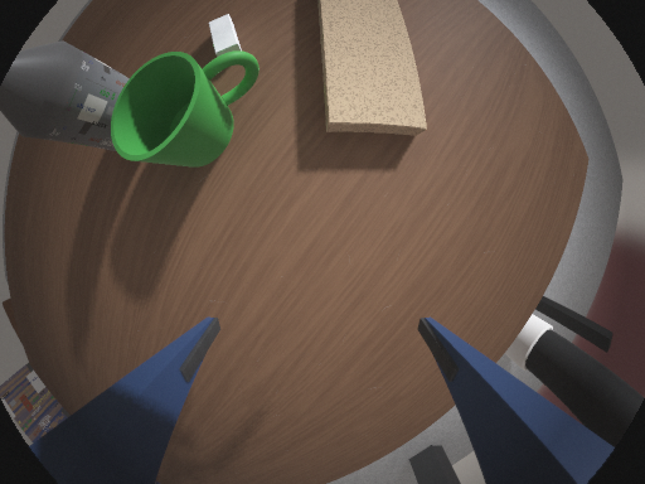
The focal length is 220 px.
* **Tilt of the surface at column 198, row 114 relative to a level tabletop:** 88°
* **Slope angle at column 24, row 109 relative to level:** 61°
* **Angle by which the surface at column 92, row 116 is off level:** 90°
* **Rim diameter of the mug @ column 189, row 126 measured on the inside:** 6.7 cm
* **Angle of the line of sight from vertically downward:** 11°
